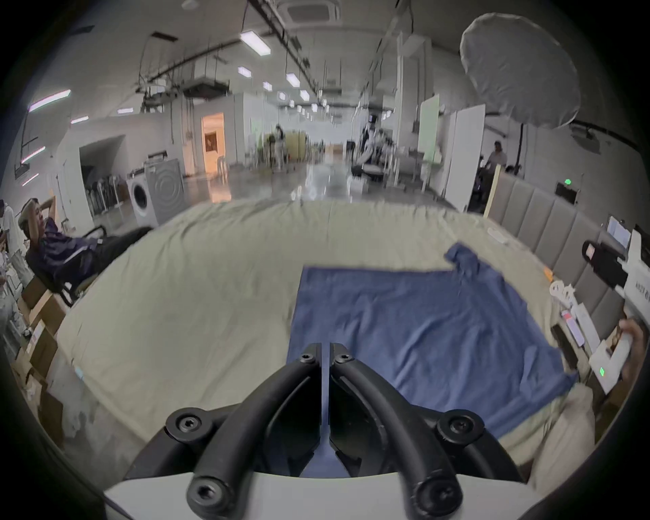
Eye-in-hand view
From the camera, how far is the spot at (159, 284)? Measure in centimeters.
~40 centimetres
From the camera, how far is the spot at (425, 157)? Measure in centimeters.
~320 centimetres
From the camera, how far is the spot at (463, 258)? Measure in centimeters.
~50 centimetres
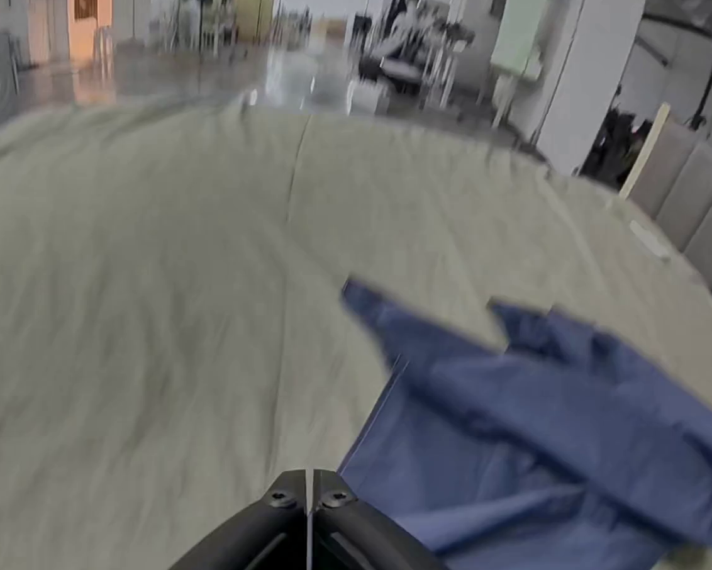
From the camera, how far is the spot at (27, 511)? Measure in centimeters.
~13 centimetres
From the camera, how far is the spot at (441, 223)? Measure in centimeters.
~49 centimetres
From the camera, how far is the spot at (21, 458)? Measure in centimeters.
~15 centimetres
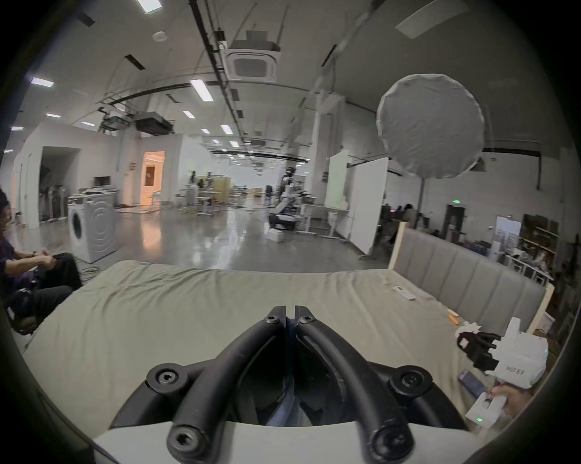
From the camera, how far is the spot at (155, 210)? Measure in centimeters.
~467 centimetres
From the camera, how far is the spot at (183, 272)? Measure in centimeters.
~82 centimetres
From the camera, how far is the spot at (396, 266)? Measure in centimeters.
~114 centimetres
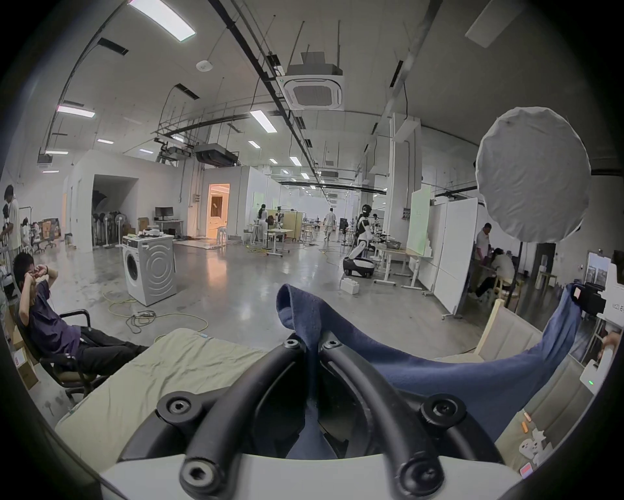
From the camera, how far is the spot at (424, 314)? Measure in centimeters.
~231 centimetres
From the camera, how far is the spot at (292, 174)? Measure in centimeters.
~730 centimetres
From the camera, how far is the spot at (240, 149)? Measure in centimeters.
~640 centimetres
